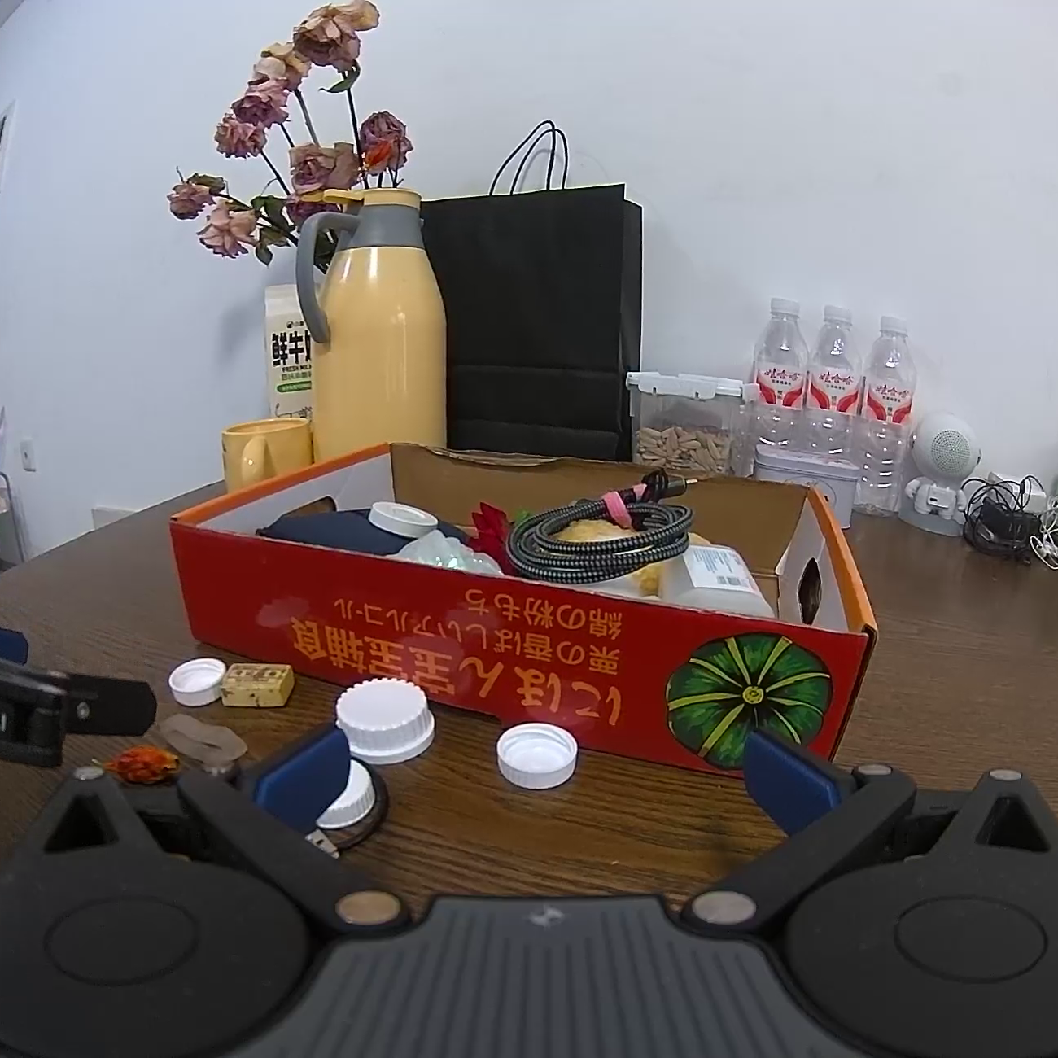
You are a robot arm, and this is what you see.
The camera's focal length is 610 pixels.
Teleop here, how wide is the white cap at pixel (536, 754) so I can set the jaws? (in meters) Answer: ~0.030m.
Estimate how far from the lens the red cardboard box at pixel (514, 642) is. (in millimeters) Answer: ~226mm.
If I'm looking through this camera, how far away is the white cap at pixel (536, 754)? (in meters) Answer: ~0.221m.
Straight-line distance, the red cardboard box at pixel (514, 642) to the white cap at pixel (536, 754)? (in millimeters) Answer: ~43mm.
